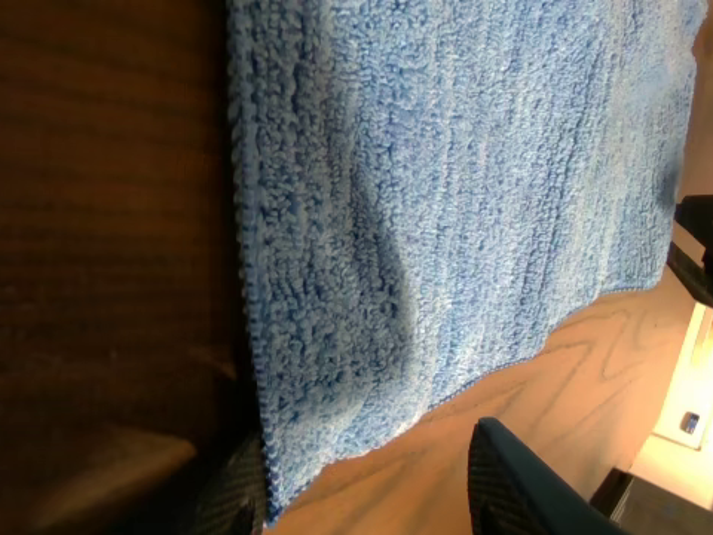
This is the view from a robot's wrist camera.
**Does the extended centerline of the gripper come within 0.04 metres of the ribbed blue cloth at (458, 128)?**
Nope

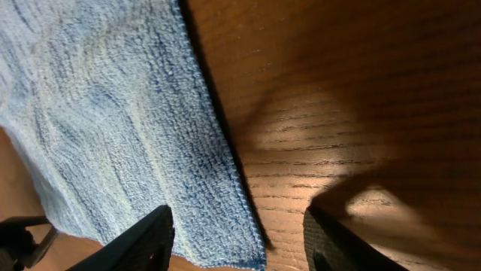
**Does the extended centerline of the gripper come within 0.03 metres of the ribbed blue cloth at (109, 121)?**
Nope

